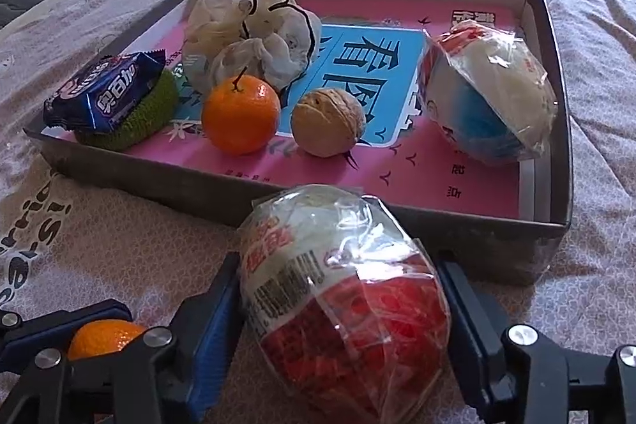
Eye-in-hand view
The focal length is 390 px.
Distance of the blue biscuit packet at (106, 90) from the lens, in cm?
Roughly 18.1 cm.
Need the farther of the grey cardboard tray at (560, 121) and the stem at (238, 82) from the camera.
The stem, by depth.
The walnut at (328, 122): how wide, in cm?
That'd be about 3.3 cm.
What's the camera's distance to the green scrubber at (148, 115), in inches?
It's 8.1 in away.
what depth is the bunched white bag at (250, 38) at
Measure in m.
Maybe 0.213 m.
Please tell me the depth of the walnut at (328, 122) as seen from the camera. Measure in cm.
Roughly 16.1 cm from the viewpoint.
